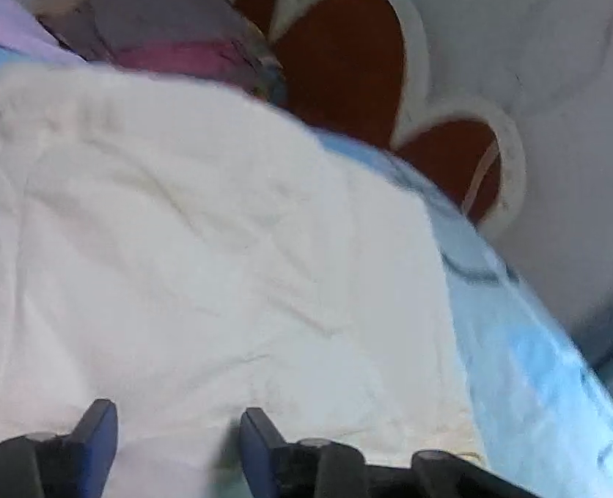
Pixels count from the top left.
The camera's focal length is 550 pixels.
Query: Estimate depth: the spot at pixel column 603, row 359. (Unit: metres) Answer in JSON.
Result: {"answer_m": 0.93}
Query: ok so the spot at pixel column 83, row 372 and the spot at pixel column 492, row 47, which one is further away from the camera in this shot
Answer in JSON.
Result: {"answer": "spot at pixel column 492, row 47"}
Query: Camera-to-spot at pixel column 485, row 235 range, in metres? Answer in JSON.
Result: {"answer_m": 1.23}
Query: What's the straight distance from the spot at pixel column 492, row 47 over to the spot at pixel column 113, row 48, in metres? Answer in JSON.
Result: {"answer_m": 1.03}
Query: distance camera the spot at pixel column 361, row 20
(Unit: metres) Answer in JSON.
Result: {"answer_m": 1.55}
